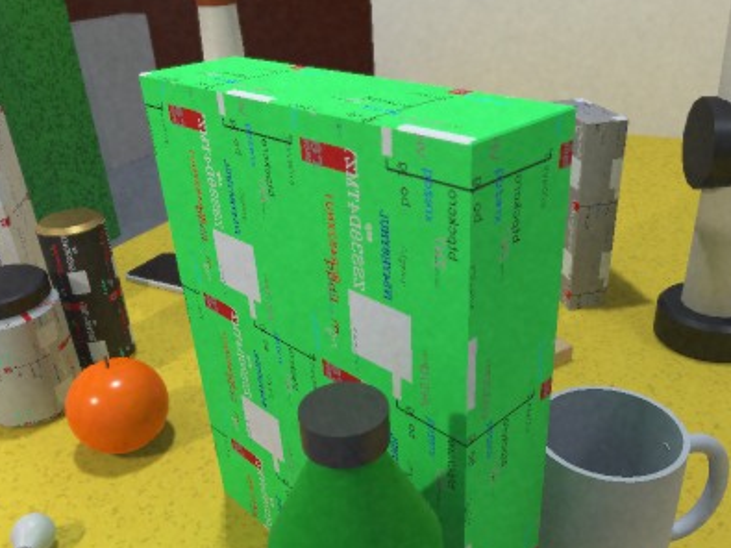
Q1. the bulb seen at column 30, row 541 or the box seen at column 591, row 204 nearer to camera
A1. the bulb

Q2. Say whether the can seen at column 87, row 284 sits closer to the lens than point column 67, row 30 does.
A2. yep

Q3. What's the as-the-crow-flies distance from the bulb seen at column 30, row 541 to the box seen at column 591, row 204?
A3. 50.1 cm

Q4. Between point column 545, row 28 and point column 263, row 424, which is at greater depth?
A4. point column 545, row 28

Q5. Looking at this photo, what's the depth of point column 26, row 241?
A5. 64.9 cm

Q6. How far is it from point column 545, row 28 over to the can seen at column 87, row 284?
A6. 91.4 cm

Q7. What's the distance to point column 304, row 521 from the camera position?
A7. 22.9 cm

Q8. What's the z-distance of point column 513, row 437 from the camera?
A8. 28.5 cm

